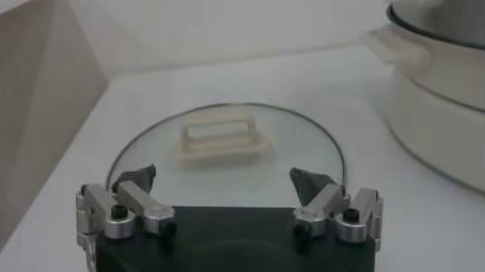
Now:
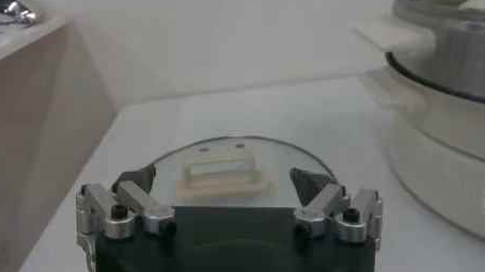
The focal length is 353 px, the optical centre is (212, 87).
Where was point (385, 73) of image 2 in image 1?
[387, 30]
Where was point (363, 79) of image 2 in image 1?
[365, 39]
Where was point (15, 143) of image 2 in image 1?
[1, 116]
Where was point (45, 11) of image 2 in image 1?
out of view
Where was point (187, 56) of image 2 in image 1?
[180, 24]
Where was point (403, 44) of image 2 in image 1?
out of view
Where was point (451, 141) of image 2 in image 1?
[454, 95]
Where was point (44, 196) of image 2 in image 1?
[32, 171]
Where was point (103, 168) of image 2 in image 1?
[95, 135]
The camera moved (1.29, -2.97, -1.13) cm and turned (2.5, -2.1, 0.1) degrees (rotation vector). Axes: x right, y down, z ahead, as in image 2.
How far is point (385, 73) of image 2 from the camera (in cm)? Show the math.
In image 1: (387, 30)
Lens distortion: small
Without the rotation = (387, 30) rotated by (-2.5, 2.1, -0.1) degrees = (402, 44)
Parallax in y = 44 - 73 = -29 px
Pixels from centre = 44 - 87 = -43 px
Depth = (focal length × move down - pixels from centre × move ahead) / parallax = (353 × (-2.97) - (-43) × (-1.13)) / (-29) = (-1048.41 - 48.59) / (-29) = -1097 / (-29) = 37.8 cm
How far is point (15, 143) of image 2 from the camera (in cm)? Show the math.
In image 1: (1, 116)
Lens distortion: small
Without the rotation = (1, 116) rotated by (-2.5, 2.1, -0.1) degrees = (17, 131)
Parallax in y = 131 - 143 = -12 px
Pixels from centre = 131 - 87 = 44 px
Depth = (focal length × move down - pixels from centre × move ahead) / parallax = (353 × (-2.97) - 44 × (-1.13)) / (-12) = (-1048.41 - (-49.72)) / (-12) = -998.69 / (-12) = 83.2 cm
